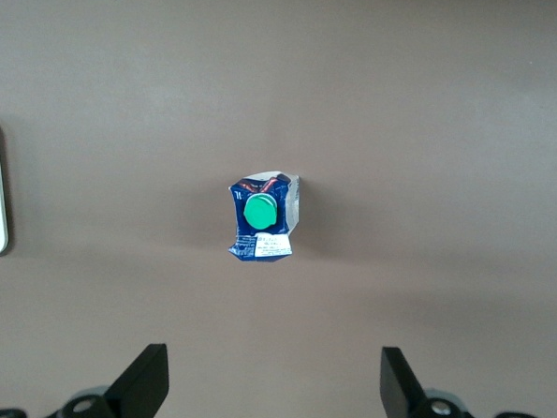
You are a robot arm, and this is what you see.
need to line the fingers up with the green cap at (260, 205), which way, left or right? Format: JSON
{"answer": "left"}
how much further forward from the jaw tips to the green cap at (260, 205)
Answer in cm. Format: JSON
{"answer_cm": 19.0}
